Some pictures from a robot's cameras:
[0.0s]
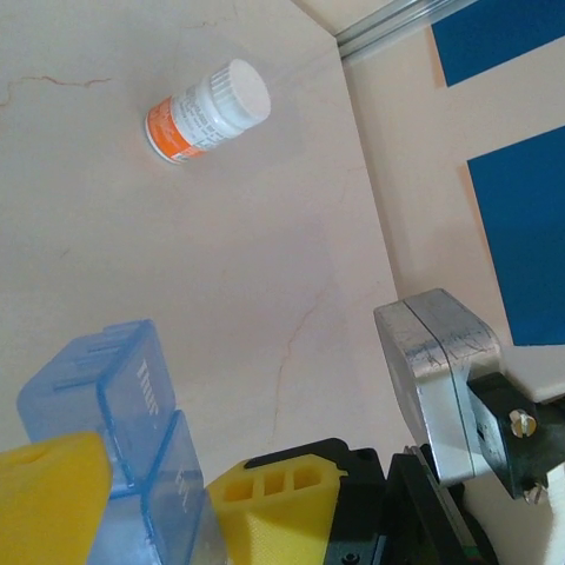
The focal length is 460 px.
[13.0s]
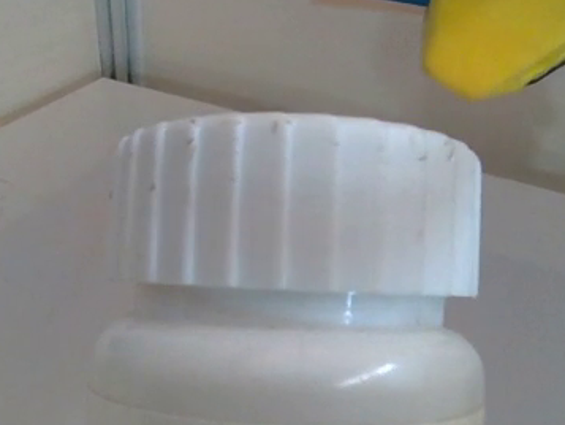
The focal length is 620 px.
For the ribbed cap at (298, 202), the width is 15 mm.
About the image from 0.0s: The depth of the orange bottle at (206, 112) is 296 mm.
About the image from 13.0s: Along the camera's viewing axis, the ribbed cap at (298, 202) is 52 mm out.
